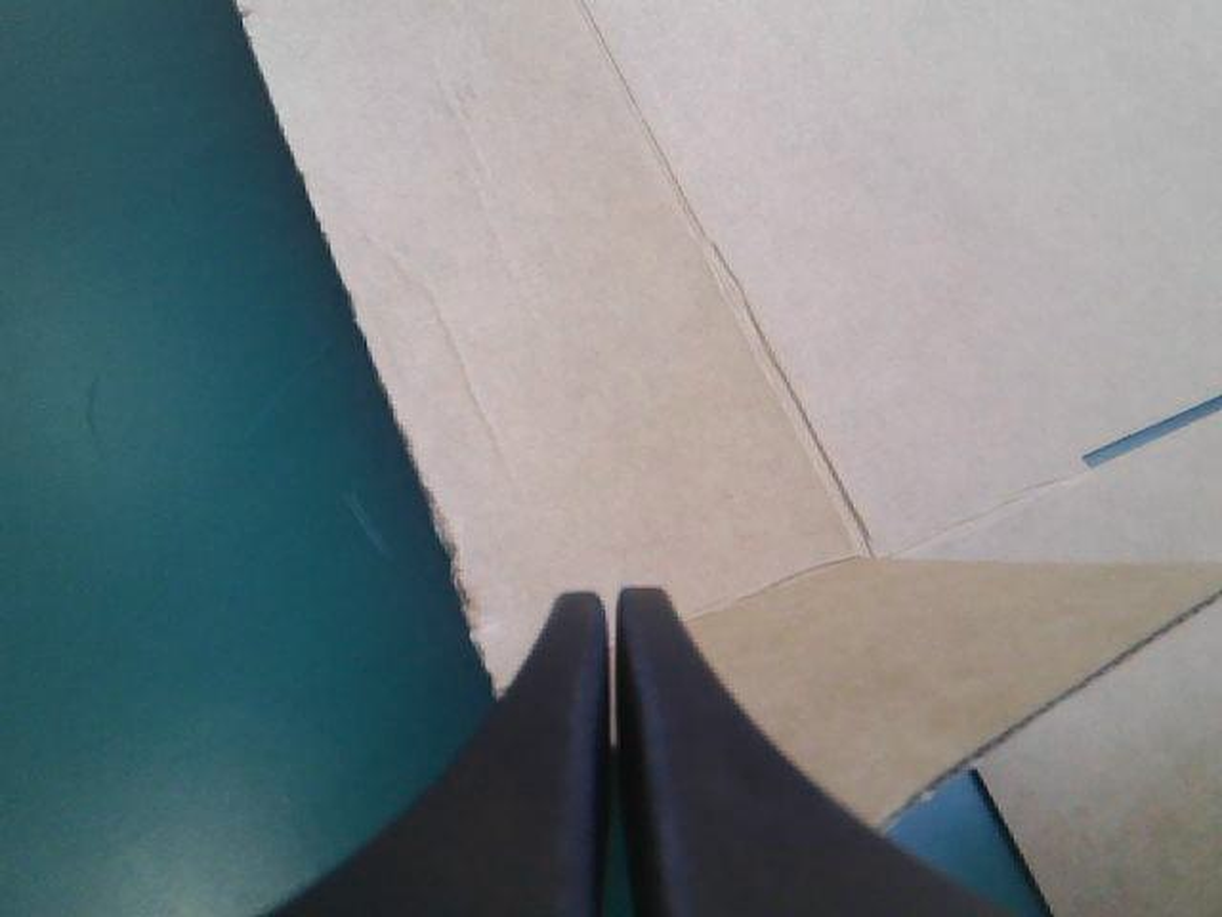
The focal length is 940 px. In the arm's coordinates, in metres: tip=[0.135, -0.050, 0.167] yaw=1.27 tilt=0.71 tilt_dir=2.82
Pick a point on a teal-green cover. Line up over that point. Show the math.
Teal-green cover: at (174, 480)
Going straight down, the gripper lands at: (608, 698)
Offset right in the image ≈ -0.096 m
Offset up in the image ≈ 0.050 m
Image right, in the arm's axes = (cos(yaw), sin(yaw)) = (cos(1.27), sin(1.27)) = (0.296, 0.955)
Image up, in the arm's axes = (-sin(yaw), cos(yaw)) = (-0.955, 0.296)
Move = offset right × image right + offset up × image up = -0.096 × (0.296, 0.955) + 0.050 × (-0.955, 0.296) = (-0.076, -0.077) m
Target = tip + move = (0.135, -0.050) + (-0.076, -0.077) = (0.059, -0.127) m
Length of the move = √((-0.076)² + (-0.077)²) = 0.108 m
Lined up before the move (within 0.02 m)? 0.108 ≥ 0.02, so no
